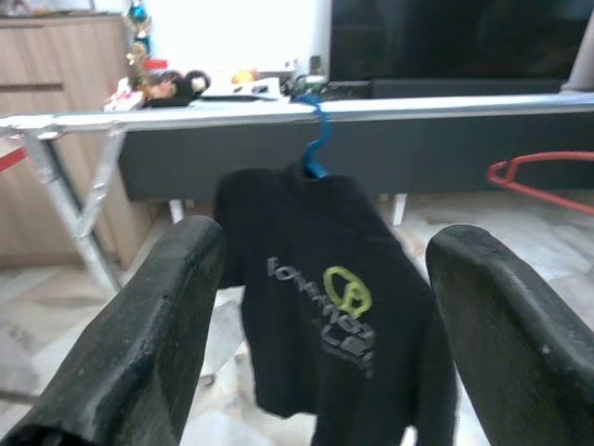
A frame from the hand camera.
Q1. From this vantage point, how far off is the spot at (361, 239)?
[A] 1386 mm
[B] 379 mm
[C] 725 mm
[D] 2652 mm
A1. B

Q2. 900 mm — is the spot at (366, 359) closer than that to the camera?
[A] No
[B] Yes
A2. B

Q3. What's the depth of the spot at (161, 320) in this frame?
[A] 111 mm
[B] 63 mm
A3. B

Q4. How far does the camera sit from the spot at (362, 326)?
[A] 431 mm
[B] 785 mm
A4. A

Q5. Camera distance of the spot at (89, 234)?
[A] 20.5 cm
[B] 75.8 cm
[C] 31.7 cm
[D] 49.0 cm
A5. D

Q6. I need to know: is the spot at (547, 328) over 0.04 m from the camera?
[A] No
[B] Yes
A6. B

